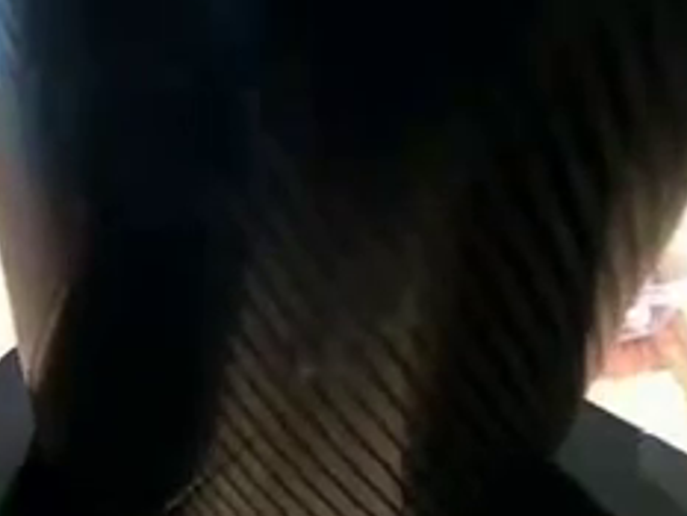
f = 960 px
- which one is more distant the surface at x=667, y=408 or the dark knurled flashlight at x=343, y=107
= surface at x=667, y=408
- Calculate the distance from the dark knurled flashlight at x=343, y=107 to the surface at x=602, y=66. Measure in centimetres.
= 1.3
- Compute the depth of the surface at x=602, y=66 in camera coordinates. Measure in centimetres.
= 4.9
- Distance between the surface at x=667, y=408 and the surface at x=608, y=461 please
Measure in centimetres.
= 42.3
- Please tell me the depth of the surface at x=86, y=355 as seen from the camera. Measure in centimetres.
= 6.4
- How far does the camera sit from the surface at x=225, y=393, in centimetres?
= 6.1
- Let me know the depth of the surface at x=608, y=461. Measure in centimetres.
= 7.5
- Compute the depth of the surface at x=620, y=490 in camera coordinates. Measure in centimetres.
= 7.1
